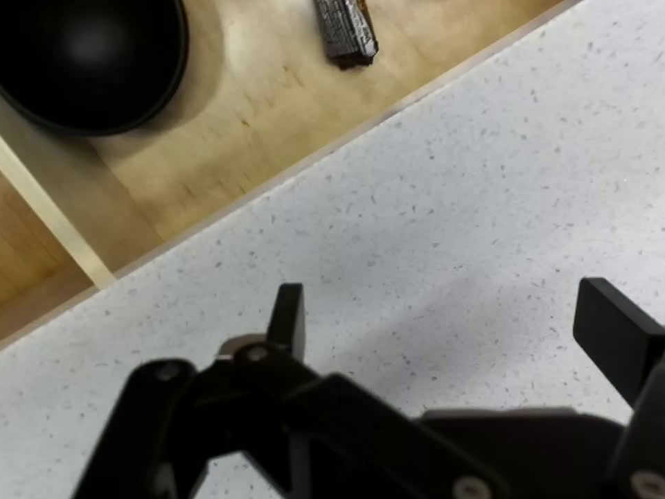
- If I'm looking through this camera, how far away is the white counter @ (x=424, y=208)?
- 232 millimeters
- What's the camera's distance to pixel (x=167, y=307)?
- 243 millimeters
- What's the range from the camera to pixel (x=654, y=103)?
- 220 millimeters
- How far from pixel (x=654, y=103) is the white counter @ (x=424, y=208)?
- 111 millimeters
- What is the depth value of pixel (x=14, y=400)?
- 257 millimeters
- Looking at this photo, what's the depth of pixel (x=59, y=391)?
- 256 millimeters
